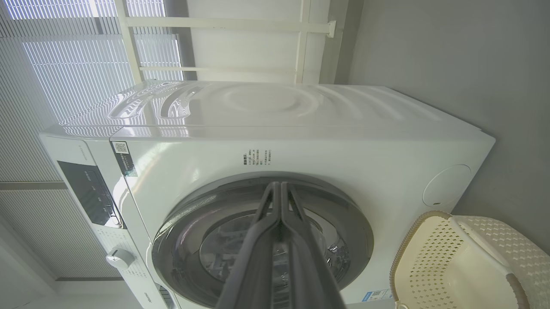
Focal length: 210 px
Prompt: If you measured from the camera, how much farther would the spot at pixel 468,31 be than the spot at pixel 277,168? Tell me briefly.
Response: By about 8.5 centimetres.

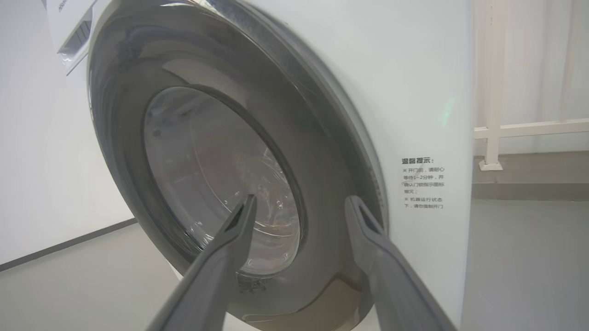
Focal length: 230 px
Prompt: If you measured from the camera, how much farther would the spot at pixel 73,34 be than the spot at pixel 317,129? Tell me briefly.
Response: By about 17.1 centimetres.

